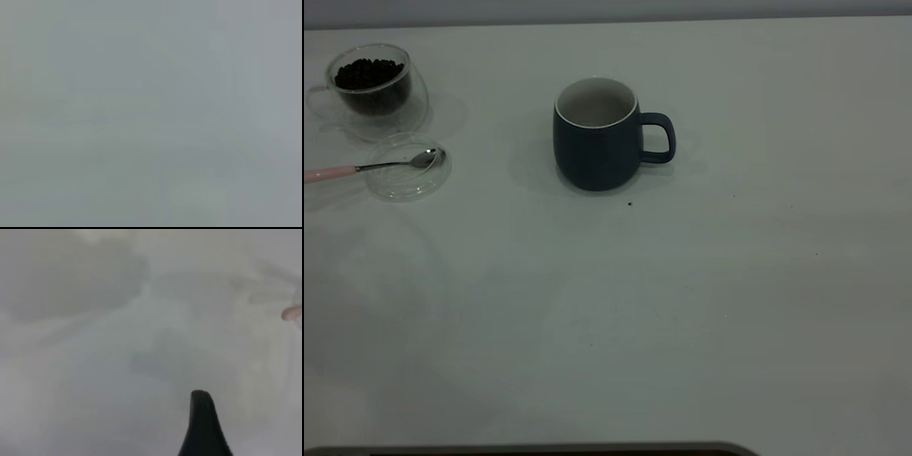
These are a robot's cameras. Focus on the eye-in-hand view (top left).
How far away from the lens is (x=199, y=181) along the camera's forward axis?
548mm

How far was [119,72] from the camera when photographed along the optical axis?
0.600 m

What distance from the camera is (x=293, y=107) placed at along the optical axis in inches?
23.69

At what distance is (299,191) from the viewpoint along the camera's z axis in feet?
1.818

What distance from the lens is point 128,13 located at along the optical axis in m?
0.640

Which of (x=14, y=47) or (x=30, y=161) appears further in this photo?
(x=14, y=47)

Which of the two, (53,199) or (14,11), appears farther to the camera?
(14,11)

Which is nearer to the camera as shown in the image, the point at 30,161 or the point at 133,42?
the point at 30,161

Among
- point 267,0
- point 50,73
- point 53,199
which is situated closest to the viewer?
point 53,199

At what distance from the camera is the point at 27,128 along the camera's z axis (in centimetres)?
55.5

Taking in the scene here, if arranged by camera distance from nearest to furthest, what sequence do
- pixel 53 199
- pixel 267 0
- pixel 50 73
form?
pixel 53 199
pixel 50 73
pixel 267 0

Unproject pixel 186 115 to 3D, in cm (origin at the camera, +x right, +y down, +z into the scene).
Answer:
(2.9, 0.2, 58.3)

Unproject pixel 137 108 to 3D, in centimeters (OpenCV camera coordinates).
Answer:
(-1.1, -0.4, 58.0)

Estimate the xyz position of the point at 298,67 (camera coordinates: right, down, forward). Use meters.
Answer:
(0.123, -0.038, 0.627)

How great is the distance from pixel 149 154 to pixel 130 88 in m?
0.066

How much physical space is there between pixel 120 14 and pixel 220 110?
0.425 feet

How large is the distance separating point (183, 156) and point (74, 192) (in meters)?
0.092

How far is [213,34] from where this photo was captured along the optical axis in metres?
0.638

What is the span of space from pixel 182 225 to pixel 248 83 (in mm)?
149

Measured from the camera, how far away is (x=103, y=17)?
0.634 m

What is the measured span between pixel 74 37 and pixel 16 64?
5.8 cm

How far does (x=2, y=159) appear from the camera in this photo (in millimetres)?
535

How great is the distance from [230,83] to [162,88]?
58 millimetres
